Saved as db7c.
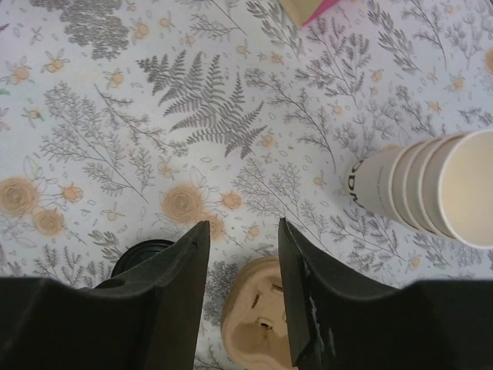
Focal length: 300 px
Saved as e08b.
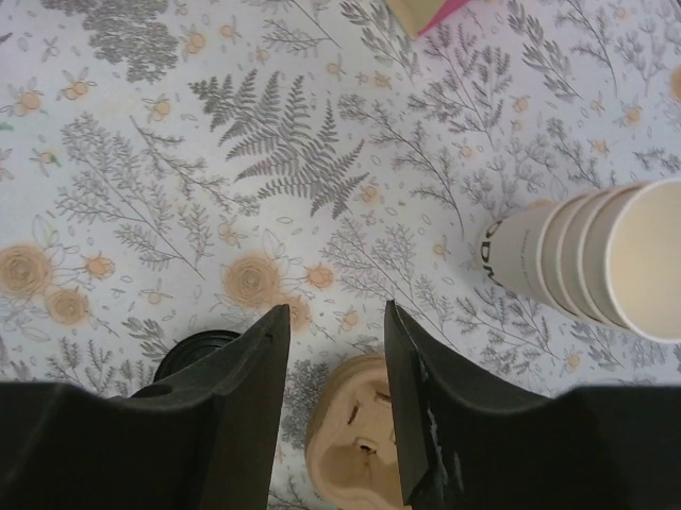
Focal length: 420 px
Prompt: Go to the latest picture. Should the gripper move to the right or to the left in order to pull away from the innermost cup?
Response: left

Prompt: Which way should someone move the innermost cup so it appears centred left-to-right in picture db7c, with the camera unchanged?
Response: left

